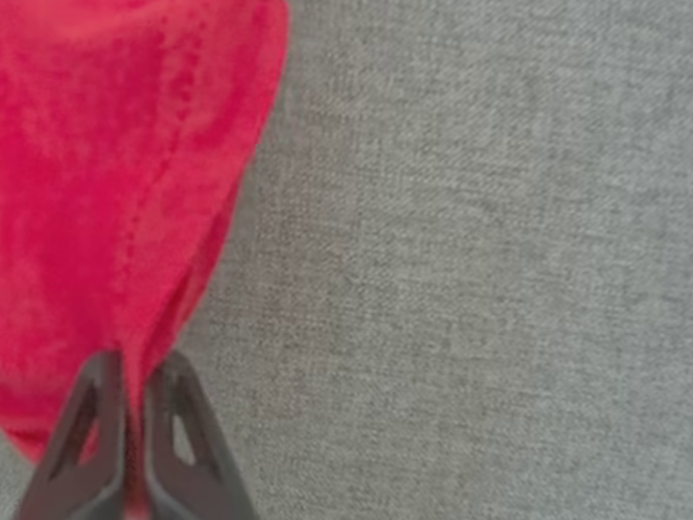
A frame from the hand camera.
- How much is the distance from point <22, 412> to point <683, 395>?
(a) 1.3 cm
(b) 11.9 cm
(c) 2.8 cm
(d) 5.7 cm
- (b)
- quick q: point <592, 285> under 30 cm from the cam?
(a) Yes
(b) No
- (a)
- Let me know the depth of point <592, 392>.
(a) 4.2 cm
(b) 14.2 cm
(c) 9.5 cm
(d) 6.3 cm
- (b)
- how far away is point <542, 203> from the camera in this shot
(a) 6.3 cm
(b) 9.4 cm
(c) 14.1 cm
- (c)
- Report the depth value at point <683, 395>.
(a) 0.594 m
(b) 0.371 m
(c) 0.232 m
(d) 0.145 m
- (d)
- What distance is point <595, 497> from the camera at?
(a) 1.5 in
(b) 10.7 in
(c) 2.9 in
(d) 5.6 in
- (d)
